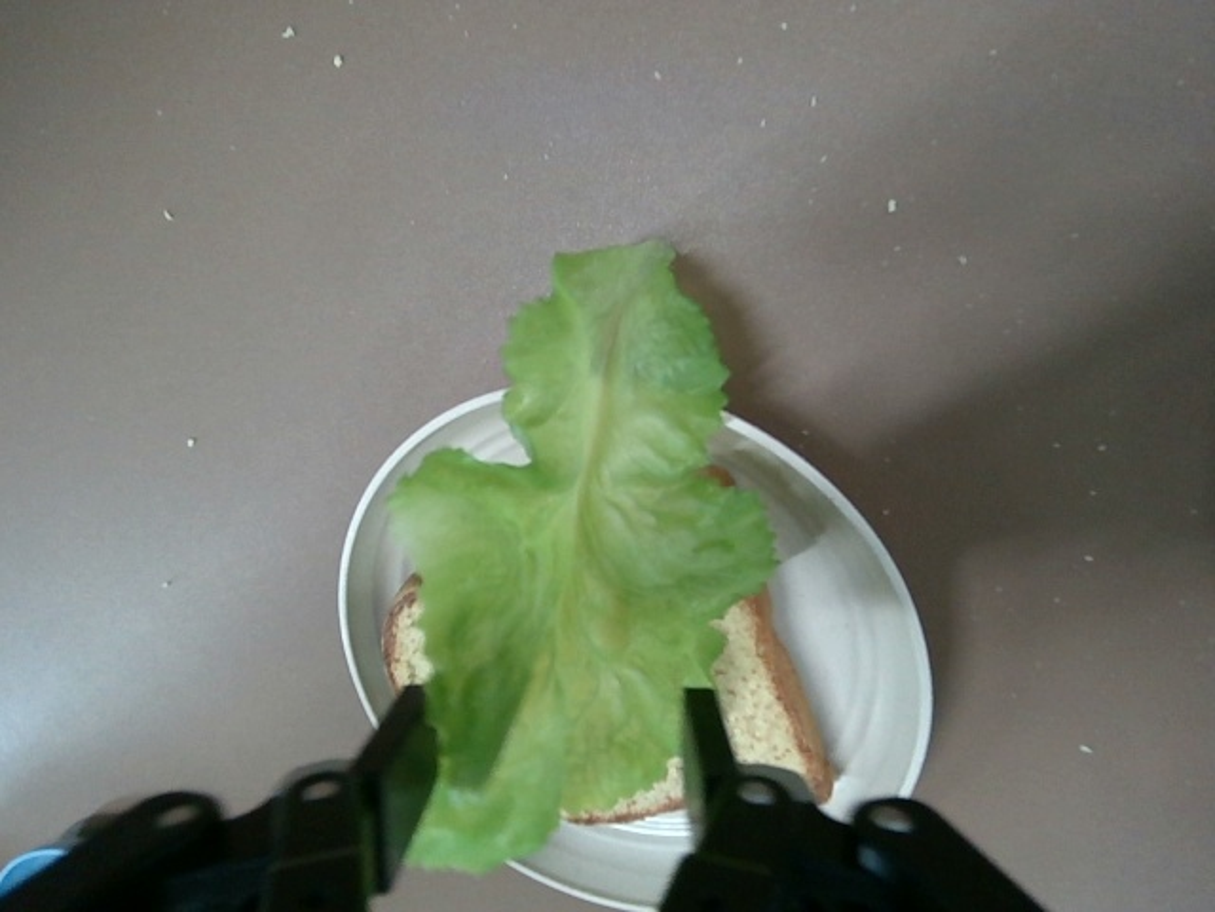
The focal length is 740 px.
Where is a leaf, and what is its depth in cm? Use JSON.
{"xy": [579, 572], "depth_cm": 16.0}
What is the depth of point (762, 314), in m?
0.215
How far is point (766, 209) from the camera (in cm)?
20.6
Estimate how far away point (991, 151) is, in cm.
18.5
